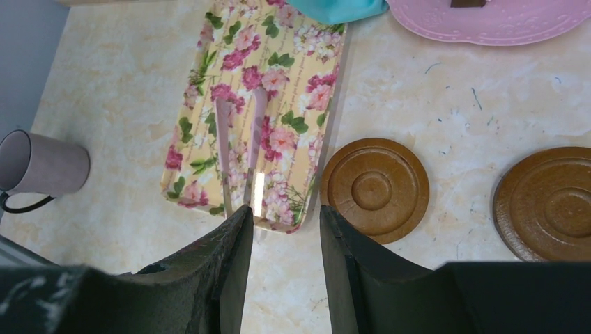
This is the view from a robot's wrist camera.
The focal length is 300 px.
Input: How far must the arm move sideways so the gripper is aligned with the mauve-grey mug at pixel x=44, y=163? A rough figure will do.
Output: 35 cm to the left
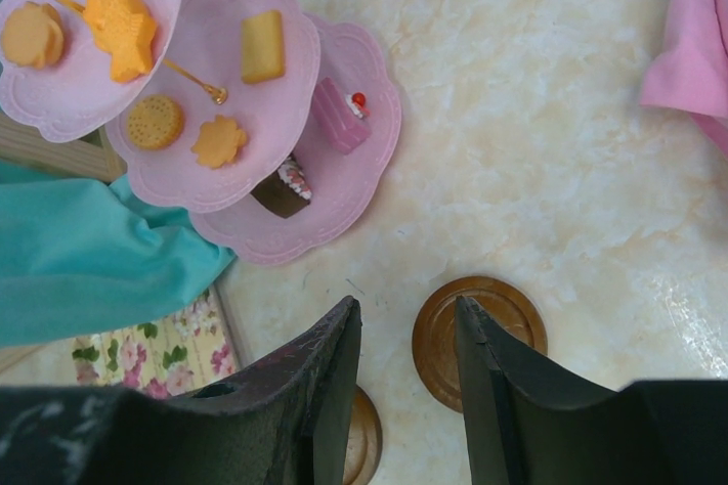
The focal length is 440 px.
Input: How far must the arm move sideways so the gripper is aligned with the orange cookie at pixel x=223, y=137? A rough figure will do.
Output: 15 cm to the left
